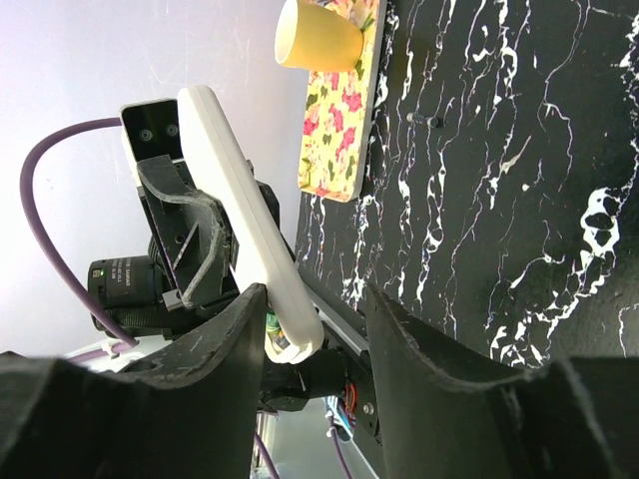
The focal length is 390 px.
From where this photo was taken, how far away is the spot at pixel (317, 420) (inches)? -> 24 in.
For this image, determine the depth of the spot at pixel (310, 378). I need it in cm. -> 50 cm.
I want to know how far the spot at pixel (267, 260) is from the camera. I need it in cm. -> 15 cm.
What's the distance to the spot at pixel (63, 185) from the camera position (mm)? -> 615 mm.
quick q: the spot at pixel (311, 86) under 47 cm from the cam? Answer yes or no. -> No.
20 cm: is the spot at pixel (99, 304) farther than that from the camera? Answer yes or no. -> Yes.
